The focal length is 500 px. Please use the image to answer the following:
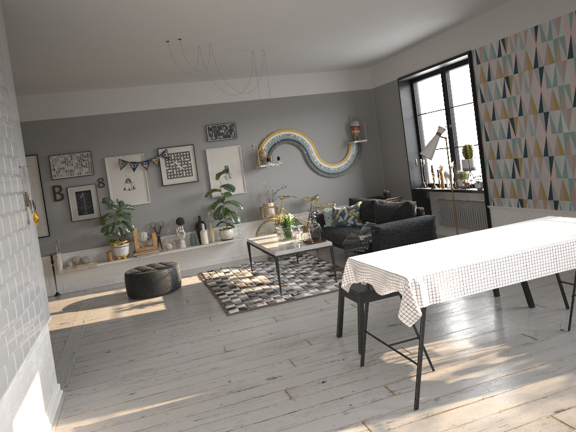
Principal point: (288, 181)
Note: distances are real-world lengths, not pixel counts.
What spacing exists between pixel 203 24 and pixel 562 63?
146 inches

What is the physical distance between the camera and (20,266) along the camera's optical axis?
308 centimetres

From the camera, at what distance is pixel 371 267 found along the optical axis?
3.22m

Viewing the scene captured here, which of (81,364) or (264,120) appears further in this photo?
(264,120)

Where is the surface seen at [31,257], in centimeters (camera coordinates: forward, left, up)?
(344, 177, -52)

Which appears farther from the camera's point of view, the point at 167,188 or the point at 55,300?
the point at 167,188

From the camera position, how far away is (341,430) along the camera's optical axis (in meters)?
2.78

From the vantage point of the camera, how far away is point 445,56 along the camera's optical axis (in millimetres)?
6961

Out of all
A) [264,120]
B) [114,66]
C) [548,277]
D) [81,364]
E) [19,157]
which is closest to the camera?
[19,157]

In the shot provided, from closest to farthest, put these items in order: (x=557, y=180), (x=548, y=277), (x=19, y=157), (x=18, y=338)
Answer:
(x=18, y=338)
(x=19, y=157)
(x=548, y=277)
(x=557, y=180)

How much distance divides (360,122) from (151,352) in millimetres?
5839

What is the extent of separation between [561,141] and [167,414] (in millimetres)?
4669

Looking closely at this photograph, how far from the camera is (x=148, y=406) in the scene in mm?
3382

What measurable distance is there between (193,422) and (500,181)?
4797 mm

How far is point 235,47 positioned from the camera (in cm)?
614

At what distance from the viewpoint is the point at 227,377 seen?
3.69 metres

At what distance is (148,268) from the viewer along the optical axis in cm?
664

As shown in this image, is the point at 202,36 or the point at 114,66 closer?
the point at 202,36

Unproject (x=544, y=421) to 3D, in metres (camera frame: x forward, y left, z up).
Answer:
(2.60, -1.34, -1.25)

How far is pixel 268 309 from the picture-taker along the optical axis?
5284 millimetres

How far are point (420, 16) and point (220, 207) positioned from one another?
4.16 metres

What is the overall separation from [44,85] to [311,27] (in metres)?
3.84

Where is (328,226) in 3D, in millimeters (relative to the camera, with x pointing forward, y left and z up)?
(7876, -645, -712)
